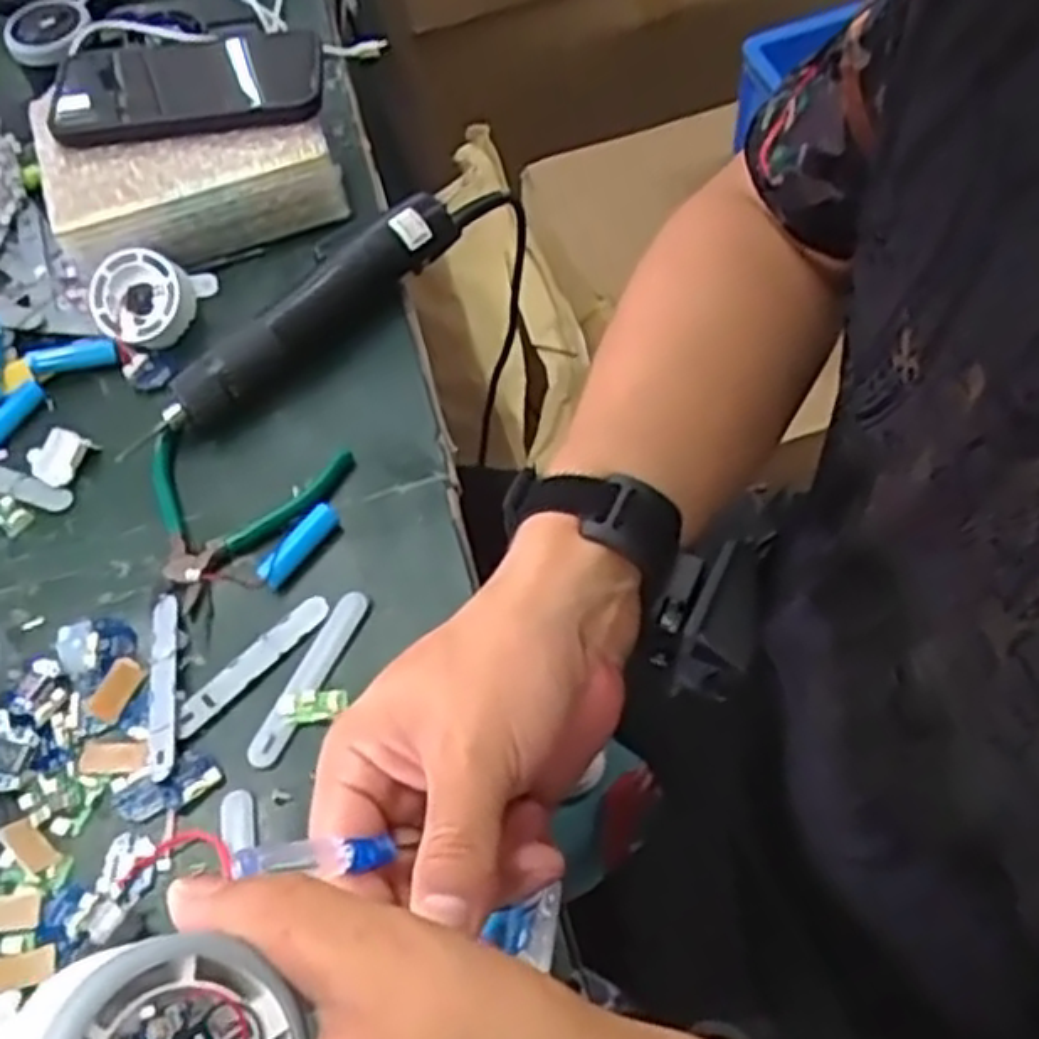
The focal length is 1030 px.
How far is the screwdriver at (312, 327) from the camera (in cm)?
60.7
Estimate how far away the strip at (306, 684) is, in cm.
50.0
